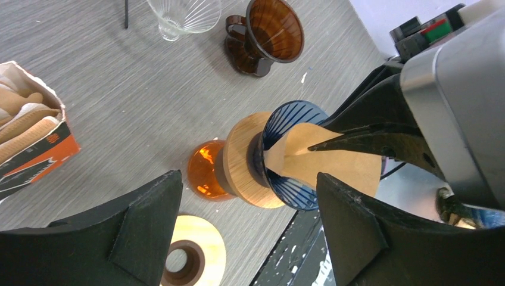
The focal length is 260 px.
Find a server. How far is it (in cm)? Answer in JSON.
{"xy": [205, 170], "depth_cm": 36.1}
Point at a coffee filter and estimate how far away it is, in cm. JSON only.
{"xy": [333, 167], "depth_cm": 19.7}
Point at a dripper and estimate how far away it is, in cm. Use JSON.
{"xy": [293, 113], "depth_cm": 22.9}
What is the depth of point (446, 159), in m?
0.063
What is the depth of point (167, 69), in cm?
36.7
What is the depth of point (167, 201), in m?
0.123
